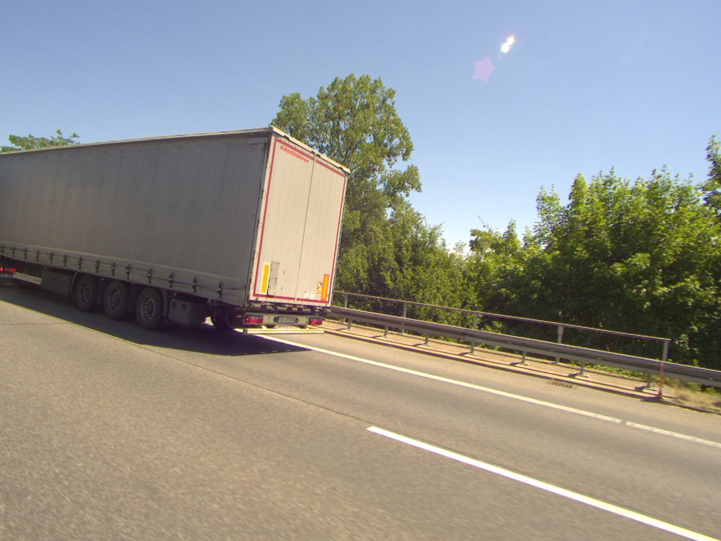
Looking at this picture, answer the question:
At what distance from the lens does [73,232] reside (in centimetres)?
1106

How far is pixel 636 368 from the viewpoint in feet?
31.8

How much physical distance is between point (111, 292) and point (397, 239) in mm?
11053

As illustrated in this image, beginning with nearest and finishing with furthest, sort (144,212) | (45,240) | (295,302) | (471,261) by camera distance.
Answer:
(295,302)
(144,212)
(45,240)
(471,261)

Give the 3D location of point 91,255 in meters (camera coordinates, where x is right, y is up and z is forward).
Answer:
(-6.52, 0.34, 10.71)

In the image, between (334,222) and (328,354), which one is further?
(328,354)

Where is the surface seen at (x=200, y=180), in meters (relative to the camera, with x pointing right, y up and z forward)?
(-3.18, 1.71, 8.81)

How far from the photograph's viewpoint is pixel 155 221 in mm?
9435

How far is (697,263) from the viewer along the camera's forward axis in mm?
13427

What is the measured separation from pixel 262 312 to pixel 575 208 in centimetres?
1189

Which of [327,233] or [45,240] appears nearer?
[327,233]

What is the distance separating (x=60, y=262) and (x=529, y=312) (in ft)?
46.2

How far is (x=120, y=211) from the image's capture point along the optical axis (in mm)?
10218

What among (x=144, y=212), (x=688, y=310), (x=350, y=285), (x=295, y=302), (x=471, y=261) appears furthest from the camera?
(x=471, y=261)

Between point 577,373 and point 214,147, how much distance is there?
950 cm

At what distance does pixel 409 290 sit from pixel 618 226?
22.7 ft

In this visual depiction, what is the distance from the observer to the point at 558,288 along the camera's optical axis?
1542 centimetres

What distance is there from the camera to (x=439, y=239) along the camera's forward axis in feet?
62.2

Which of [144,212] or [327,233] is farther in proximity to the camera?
[144,212]

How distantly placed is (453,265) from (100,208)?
1228 cm

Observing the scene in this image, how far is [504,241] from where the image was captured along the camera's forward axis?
65.6 ft

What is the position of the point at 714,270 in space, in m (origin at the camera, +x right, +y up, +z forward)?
(10.63, -0.01, 13.50)

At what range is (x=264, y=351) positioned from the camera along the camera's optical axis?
8.66 meters
